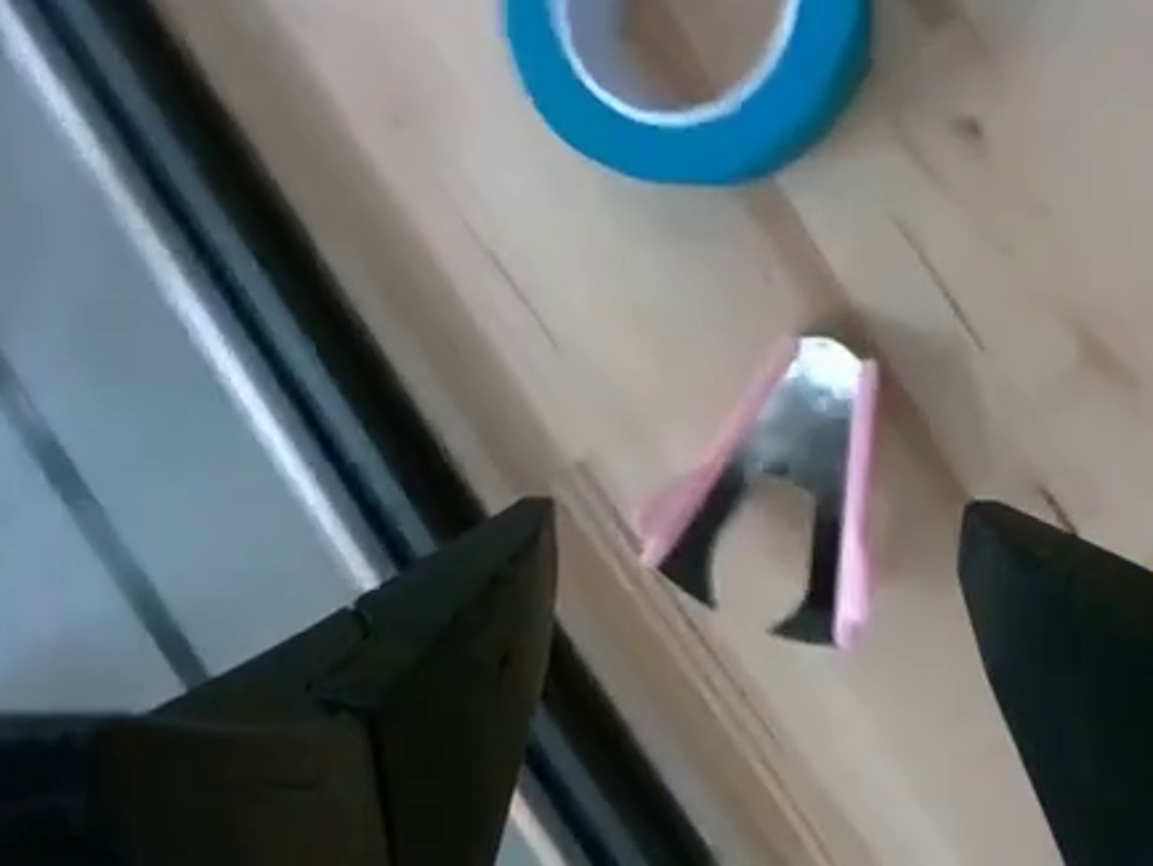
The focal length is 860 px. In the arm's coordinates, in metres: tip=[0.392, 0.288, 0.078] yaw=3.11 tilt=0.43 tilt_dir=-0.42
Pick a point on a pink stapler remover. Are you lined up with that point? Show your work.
Pink stapler remover: at (795, 436)
Spot straight below the gripper: (866, 459)
Error right in the image ≈ -0.013 m
Error up in the image ≈ 0.004 m
Image right, in the arm's axes = (cos(yaw), sin(yaw)) = (cos(3.11), sin(3.11)) = (-1.000, 0.032)
Image up, in the arm's axes = (-sin(yaw), cos(yaw)) = (-0.032, -1.000)
Move = error right · image right + error up · image up = -0.013 · (-1.000, 0.032) + 0.004 · (-0.032, -1.000) = (0.013, -0.004) m
Goal = tip + move = (0.392, 0.288) + (0.013, -0.004) = (0.405, 0.284) m
Length of the move = √(0.013² + (-0.004)²) = 0.014 m
Lined up (within 0.02 m)? 0.014 < 0.02, so yes
